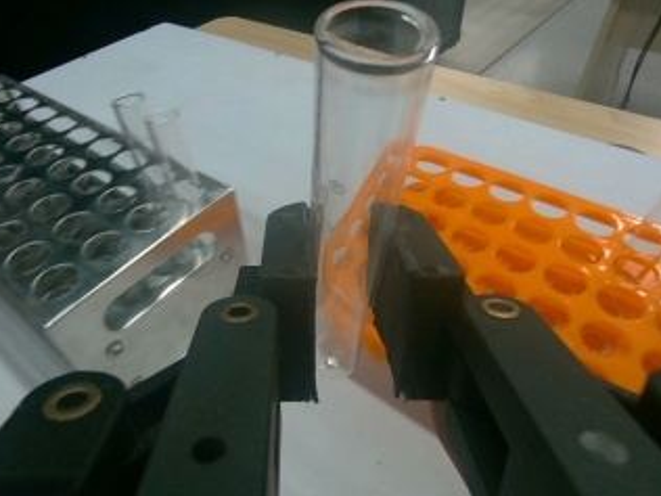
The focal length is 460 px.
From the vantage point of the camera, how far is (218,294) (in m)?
0.24

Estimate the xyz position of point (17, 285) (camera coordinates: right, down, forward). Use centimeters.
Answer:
(-12.7, 1.5, 17.8)

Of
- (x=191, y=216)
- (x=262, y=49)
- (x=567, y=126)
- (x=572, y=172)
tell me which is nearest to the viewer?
(x=191, y=216)

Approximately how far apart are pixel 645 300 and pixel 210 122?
34.7 cm

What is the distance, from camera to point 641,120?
1.381 feet

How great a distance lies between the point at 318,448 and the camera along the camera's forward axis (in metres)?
0.20

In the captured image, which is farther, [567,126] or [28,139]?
[567,126]

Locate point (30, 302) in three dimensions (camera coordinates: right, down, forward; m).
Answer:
(-0.118, 0.021, 0.172)

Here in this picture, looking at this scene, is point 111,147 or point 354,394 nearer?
point 354,394

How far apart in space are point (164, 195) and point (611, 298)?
20.7 centimetres

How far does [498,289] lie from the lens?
20.4 cm

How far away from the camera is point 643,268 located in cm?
21.0

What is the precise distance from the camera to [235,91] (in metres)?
0.44

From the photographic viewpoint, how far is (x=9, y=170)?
0.773 feet

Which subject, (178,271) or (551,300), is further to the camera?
(178,271)

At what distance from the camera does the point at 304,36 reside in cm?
57.4

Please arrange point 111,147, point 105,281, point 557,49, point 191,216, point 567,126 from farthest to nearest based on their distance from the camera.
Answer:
point 557,49 > point 567,126 > point 111,147 > point 191,216 > point 105,281

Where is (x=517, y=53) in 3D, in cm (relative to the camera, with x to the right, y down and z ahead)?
(82.1, -85.7, 202.8)

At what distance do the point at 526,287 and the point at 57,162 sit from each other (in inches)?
9.62

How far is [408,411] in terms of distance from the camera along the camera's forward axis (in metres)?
0.21

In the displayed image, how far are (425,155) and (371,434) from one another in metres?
0.16

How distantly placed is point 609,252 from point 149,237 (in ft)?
0.69

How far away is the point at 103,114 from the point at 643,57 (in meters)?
1.40
